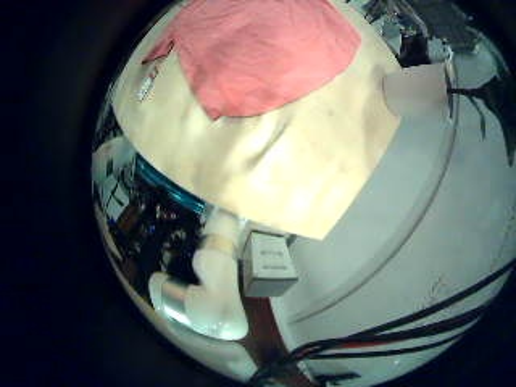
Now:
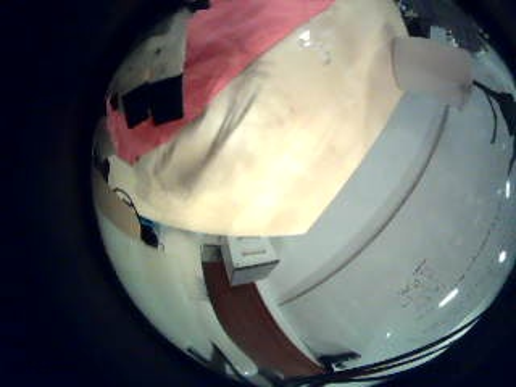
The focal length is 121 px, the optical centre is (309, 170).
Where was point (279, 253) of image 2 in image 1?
[298, 272]
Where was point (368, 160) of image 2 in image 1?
[387, 183]
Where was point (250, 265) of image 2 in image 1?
[269, 277]
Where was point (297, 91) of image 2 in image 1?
[315, 134]
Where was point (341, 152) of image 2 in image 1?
[348, 171]
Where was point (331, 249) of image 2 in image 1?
[349, 269]
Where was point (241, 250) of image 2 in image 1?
[262, 263]
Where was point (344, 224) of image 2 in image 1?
[363, 245]
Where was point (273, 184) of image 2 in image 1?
[300, 189]
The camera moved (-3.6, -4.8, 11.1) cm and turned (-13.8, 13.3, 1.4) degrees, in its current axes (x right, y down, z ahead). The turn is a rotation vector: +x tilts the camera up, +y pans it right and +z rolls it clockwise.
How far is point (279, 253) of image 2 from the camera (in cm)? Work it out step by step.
Match in image 1: (298, 272)
Lens distortion: too large to triangulate
Estimated depth ~ 100.8 cm
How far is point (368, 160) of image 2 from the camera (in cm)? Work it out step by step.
Match in image 1: (387, 183)
Lens distortion: too large to triangulate
Estimated depth ~ 76.4 cm
